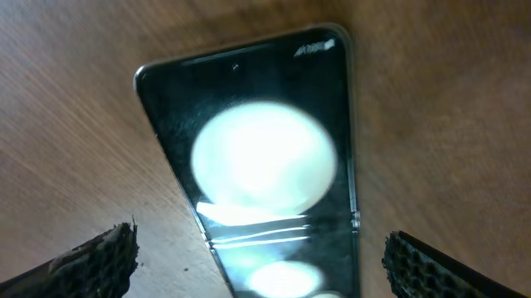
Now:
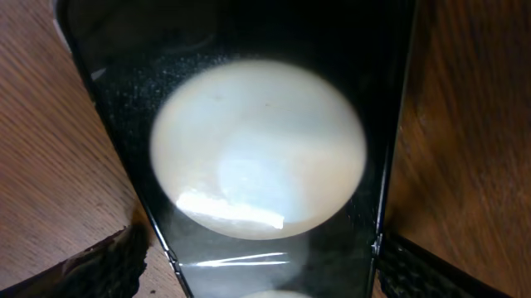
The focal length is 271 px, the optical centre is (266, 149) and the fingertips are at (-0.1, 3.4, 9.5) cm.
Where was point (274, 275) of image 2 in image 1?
[282, 248]
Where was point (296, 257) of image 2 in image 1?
[297, 233]
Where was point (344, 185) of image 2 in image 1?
[323, 179]
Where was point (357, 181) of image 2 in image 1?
[331, 175]
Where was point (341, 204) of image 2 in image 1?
[323, 191]
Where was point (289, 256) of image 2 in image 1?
[292, 232]
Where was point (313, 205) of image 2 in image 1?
[303, 194]
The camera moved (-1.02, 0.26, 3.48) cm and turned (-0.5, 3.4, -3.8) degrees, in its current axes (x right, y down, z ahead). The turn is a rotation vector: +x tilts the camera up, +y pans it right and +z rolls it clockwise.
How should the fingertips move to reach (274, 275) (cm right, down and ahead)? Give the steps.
Match in image 1: (282, 248)
Lens distortion: small
Without the rotation = (282, 248) rotated by (0.5, -3.4, 3.8) degrees = (259, 246)
Shift in y = 246 - 275 = -29 px
Pixels from centre = 246 - 149 = 97 px
Depth = (focal length · move down - pixels from centre · move ahead) / shift = (271 · 0.26 - 97 · 3.48) / (-29) = (70.46 - 337.56) / (-29) = -267.1 / (-29) = 9.2 cm
Right of the camera = (x - centre x) · depth / focal length = (274 - 266) · 9.2 / 271 = 0.3 cm
Down from the camera = (y - centre y) · depth / focal length = (275 - 149) · 9.2 / 271 = 4.3 cm
From the fingertips = (right, down, depth) - fingertips = (0.3, 4.3, 9.2) - (-0.1, 3.4, 9.5) = (0.4, 0.9, -0.3) cm
Between the fingers? yes
